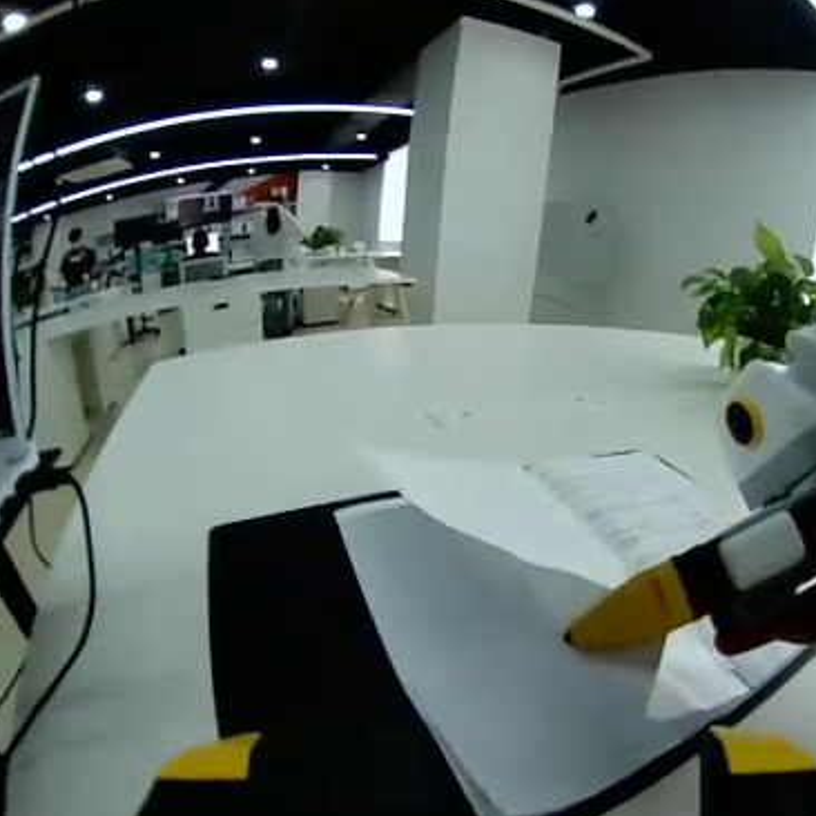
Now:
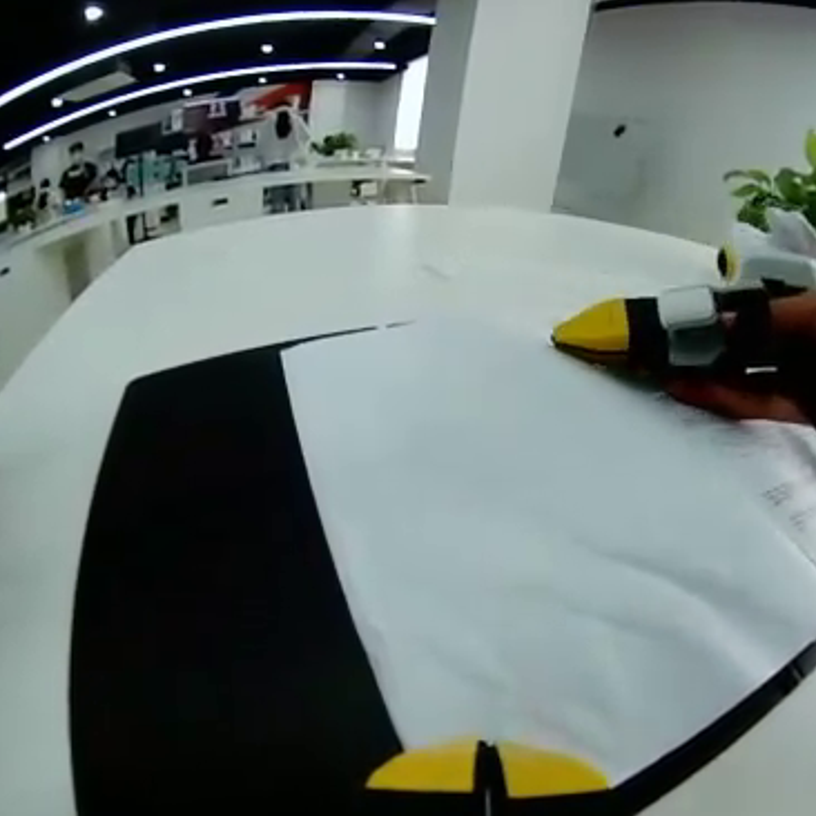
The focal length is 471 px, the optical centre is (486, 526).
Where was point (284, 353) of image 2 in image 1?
[338, 514]
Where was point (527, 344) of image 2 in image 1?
[518, 499]
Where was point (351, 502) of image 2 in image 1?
[411, 639]
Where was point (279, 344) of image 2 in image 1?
[328, 503]
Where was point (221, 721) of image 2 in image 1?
[352, 777]
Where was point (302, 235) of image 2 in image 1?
[310, 365]
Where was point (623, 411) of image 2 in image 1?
[590, 553]
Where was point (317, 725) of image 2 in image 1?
[413, 774]
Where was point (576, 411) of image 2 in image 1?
[556, 558]
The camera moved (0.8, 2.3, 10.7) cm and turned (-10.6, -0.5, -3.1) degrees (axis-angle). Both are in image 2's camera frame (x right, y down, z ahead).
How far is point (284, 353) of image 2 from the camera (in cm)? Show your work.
Match in image 1: (338, 514)
Lens distortion: too large to triangulate
Estimated depth ≈ 26.9 cm
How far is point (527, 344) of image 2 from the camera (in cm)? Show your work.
Match in image 1: (518, 499)
Lens distortion: too large to triangulate
Estimated depth ≈ 29.9 cm
